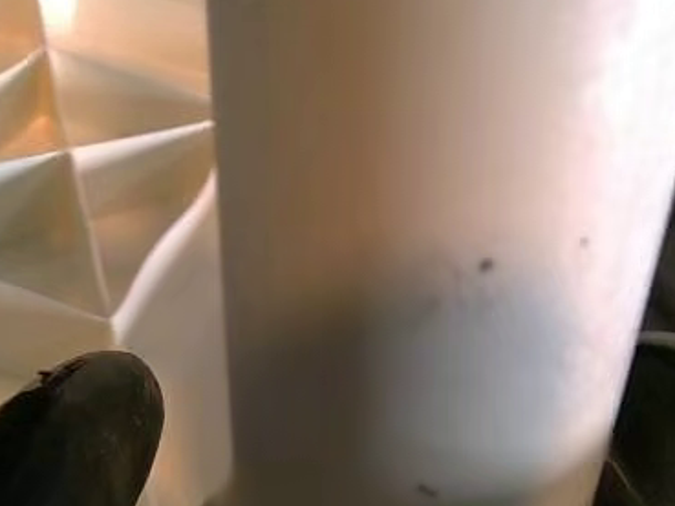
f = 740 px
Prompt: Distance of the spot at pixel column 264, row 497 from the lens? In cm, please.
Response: 6.1 centimeters

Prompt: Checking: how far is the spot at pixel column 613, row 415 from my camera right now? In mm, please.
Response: 62 millimeters

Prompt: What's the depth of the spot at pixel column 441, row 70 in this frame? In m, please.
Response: 0.044 meters

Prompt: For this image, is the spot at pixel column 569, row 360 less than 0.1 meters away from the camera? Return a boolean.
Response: True

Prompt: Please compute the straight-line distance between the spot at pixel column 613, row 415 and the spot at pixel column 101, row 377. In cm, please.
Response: 5.6 centimeters

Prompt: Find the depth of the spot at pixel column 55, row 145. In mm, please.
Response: 366 millimeters

